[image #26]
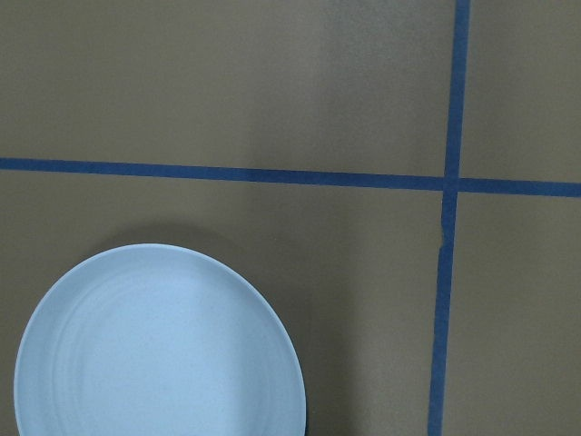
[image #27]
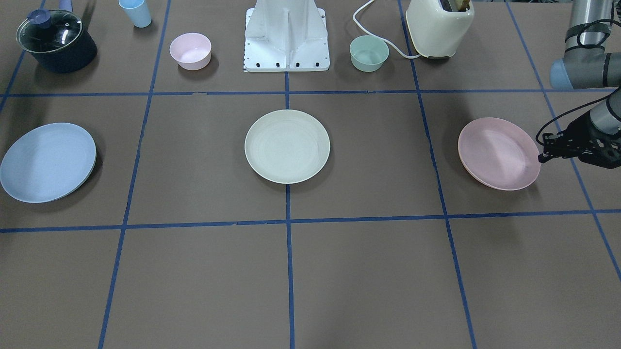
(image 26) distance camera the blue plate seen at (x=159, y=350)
Estimated at 0.336 metres.
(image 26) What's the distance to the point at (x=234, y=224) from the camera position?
It's about 0.332 metres away.
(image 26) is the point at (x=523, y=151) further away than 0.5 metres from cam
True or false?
false
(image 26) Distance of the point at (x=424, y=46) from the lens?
Its depth is about 0.310 metres.
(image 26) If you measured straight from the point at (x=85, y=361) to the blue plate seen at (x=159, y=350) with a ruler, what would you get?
Approximately 0.064 metres.
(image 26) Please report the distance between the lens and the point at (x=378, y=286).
0.314 metres from the camera.
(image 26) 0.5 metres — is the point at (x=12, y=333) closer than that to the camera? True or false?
true
